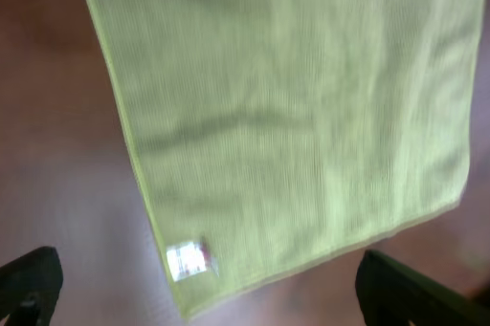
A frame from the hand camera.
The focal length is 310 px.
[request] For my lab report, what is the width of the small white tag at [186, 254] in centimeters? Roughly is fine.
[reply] 3 cm, roughly.
